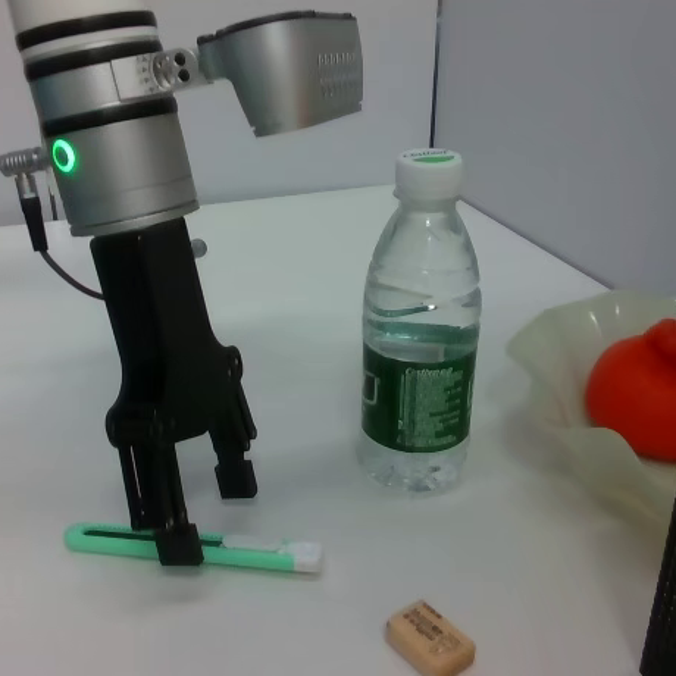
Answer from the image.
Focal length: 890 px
the bottle at <421, 293> width estimate: 0.057 m.
the bottle at <421, 293> → the pale fruit plate at <562, 344> length: 0.155 m.
length of the bottle at <421, 293>: 0.179 m.
estimated depth of the bottle at <421, 293>: 0.428 m.
farther object (the small tan eraser at <423, 638> | the pale fruit plate at <562, 344>): The pale fruit plate.
